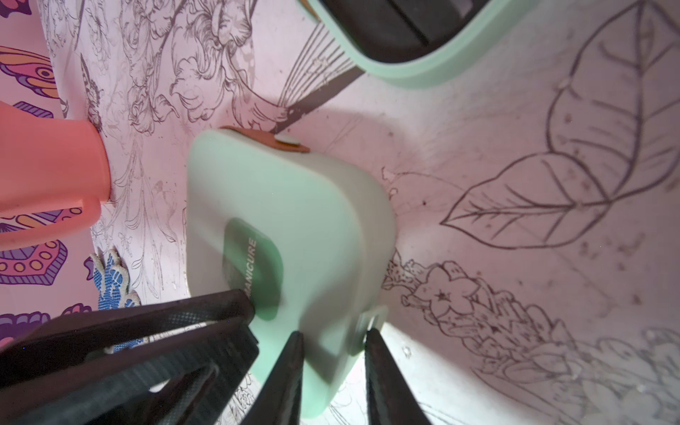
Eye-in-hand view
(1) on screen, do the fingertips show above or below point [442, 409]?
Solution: Above.
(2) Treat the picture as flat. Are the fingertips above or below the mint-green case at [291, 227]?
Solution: Below.
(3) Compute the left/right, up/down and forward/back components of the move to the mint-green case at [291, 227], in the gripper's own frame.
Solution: 0.7 inches left, 1.6 inches up, 0.6 inches forward.
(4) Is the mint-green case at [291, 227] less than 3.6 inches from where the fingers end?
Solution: Yep.
